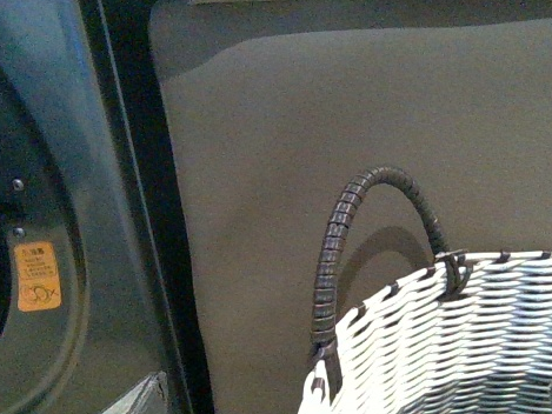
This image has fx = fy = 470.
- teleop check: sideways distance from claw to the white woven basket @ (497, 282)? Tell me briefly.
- 13.3 centimetres right or so.
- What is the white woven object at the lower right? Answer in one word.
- Basket
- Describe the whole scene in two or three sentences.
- A white woven basket with a dark wrapped handle sits at the lower right, in front of a plain dark grey panel. On the left is part of a grey appliance-like surface with a curved, rounded outline and an orange label. A dark vertical gap separates the two surfaces.
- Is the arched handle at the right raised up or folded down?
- Raised up
